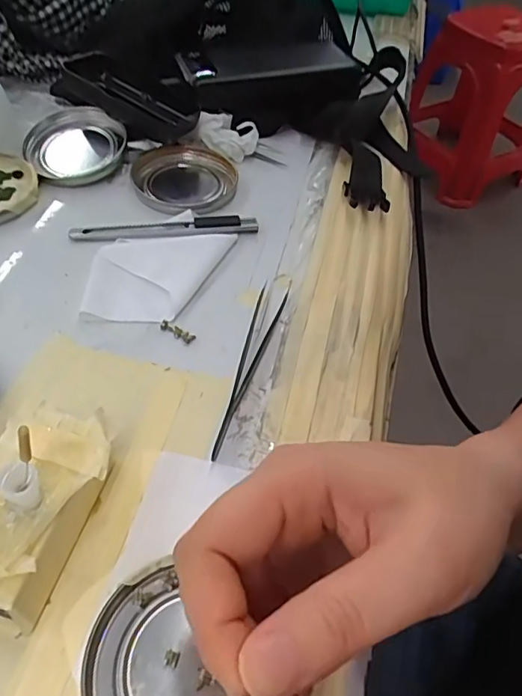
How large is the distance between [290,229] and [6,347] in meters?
0.204

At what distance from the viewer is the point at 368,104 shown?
1.510 feet

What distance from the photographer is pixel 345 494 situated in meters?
0.165

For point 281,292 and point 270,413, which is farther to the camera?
point 281,292

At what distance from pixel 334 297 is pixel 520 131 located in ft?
6.608

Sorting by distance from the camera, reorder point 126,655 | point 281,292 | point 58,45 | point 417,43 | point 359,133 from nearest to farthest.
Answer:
1. point 126,655
2. point 281,292
3. point 359,133
4. point 58,45
5. point 417,43

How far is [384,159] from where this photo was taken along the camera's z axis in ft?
1.451

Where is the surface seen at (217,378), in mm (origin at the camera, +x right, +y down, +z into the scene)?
(-24, 17, 296)

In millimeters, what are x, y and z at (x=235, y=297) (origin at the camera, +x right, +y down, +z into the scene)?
(-16, -32, 336)

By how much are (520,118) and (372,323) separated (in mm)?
1925

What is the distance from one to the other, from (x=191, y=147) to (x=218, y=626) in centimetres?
37.5

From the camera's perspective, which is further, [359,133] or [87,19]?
[87,19]

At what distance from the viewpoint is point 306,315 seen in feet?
1.079

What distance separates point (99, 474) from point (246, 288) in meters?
0.161

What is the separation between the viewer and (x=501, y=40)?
164.7cm

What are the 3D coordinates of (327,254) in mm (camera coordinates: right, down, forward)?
(46, -63, 364)

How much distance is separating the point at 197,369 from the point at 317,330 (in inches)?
3.00

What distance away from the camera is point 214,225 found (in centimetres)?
36.9

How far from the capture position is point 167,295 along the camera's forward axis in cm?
32.8

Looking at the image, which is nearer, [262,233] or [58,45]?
[262,233]

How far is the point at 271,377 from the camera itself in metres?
0.300

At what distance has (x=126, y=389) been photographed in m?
0.287

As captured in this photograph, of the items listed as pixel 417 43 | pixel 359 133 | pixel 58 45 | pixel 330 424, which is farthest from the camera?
pixel 417 43
